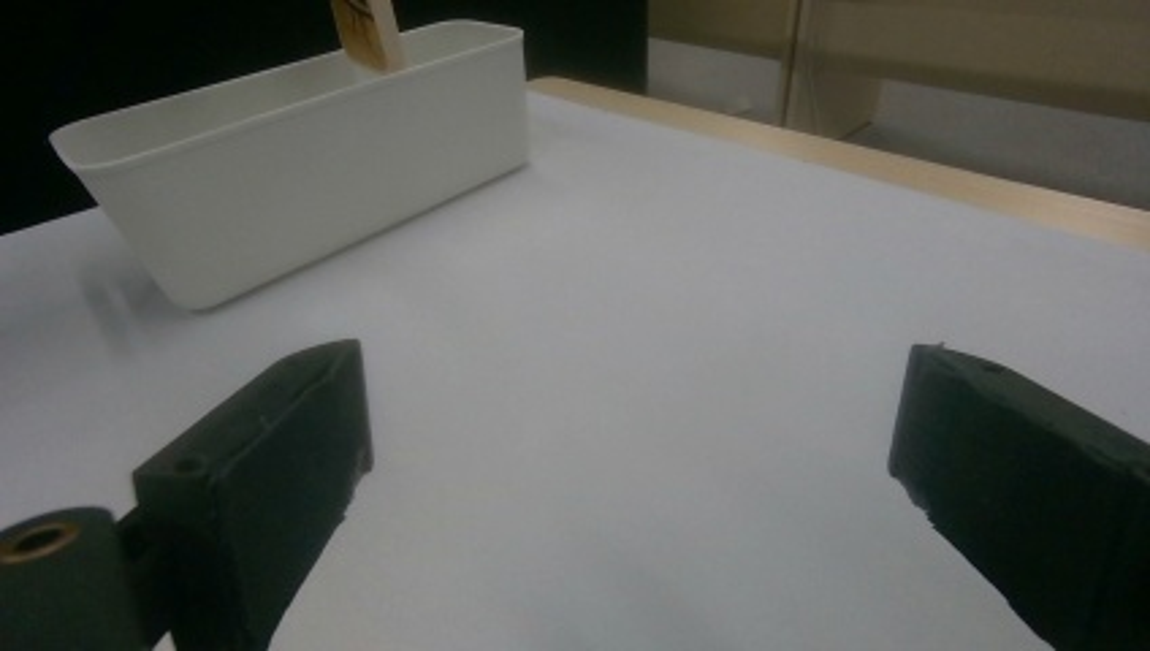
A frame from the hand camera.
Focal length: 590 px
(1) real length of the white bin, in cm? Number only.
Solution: 25.5
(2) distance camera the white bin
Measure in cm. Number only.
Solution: 31.9
